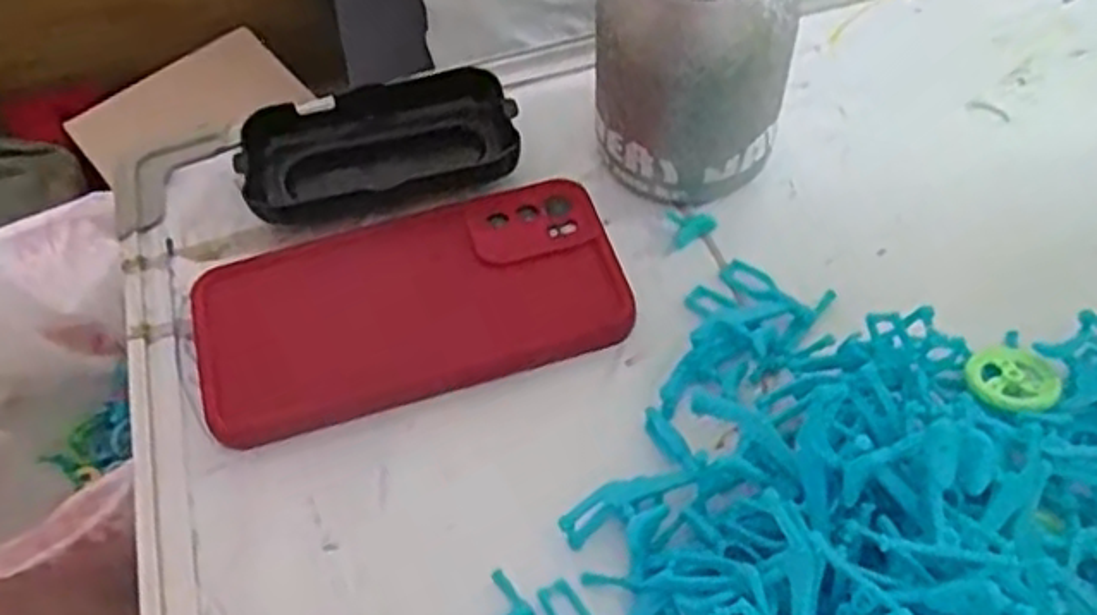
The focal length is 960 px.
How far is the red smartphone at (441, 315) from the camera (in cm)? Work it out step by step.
Edges: (197, 368), (614, 251)
Actual size across the line of sight ≈ 16.5 cm
Size in pixels = √((614 − 197)² + (368 − 251)²) = 433 px
Depth = focal length × actual size / size in pixels = 960 × 16.5 / 433 = 36.6 cm
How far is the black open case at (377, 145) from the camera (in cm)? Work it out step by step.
Edges: (235, 172), (517, 112)
Actual size across the line of sight ≈ 12.0 cm
Size in pixels = √((517 − 235)² + (172 − 112)²) = 288 px
Depth = focal length × actual size / size in pixels = 960 × 12.0 / 288 = 40.0 cm
